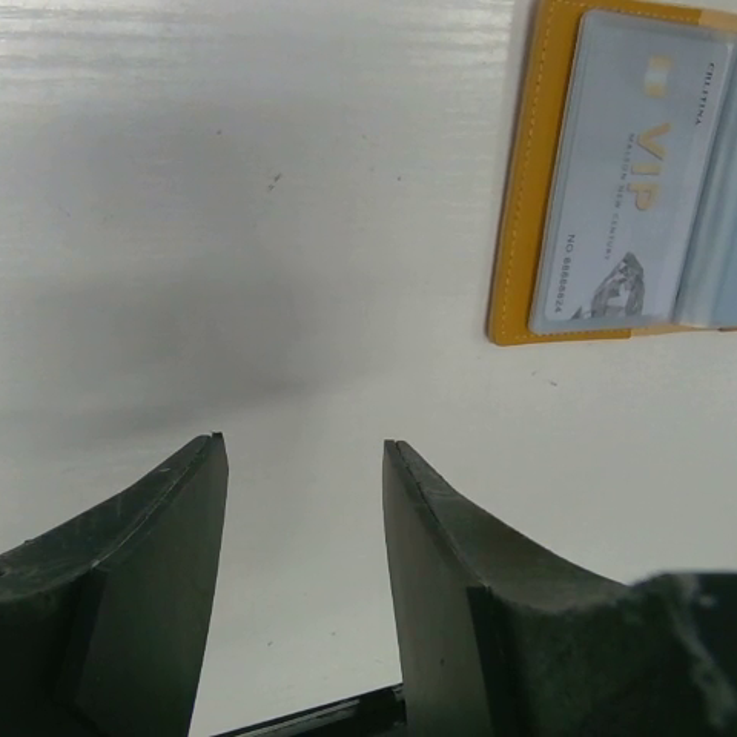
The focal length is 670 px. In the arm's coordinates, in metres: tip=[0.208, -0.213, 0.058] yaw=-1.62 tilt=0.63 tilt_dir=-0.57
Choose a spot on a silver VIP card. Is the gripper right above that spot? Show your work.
Silver VIP card: pixel (650, 72)
Going straight down, the gripper lands at: (252, 376)
Error right in the picture: about 0.122 m
Error up in the picture: about 0.085 m
Picture right, in the arm's axes = (cos(yaw), sin(yaw)) = (cos(-1.62), sin(-1.62)) = (-0.049, -0.999)
Picture up, in the arm's axes = (-sin(yaw), cos(yaw)) = (0.999, -0.049)
Move = error right * picture right + error up * picture up = 0.122 * (-0.049, -0.999) + 0.085 * (0.999, -0.049) = (0.079, -0.126) m
New position = tip + move = (0.208, -0.213) + (0.079, -0.126) = (0.287, -0.339) m
Distance to move = sqrt(0.079^2 + (-0.126)^2) = 0.149 m
Lined up (within 0.02 m)? 0.149 >= 0.02, so no
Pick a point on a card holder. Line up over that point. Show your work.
Card holder: pixel (699, 185)
Going straight down, the gripper lands at: (252, 376)
Error right in the picture: about 0.150 m
Error up in the picture: about 0.052 m
Picture right, in the arm's axes = (cos(yaw), sin(yaw)) = (cos(-1.62), sin(-1.62)) = (-0.049, -0.999)
Picture up, in the arm's axes = (-sin(yaw), cos(yaw)) = (0.999, -0.049)
Move = error right * picture right + error up * picture up = 0.150 * (-0.049, -0.999) + 0.052 * (0.999, -0.049) = (0.045, -0.152) m
New position = tip + move = (0.208, -0.213) + (0.045, -0.152) = (0.253, -0.365) m
Distance to move = sqrt(0.045^2 + (-0.152)^2) = 0.159 m
Lined up to begin with (within 0.02 m)? 0.159 >= 0.02, so no
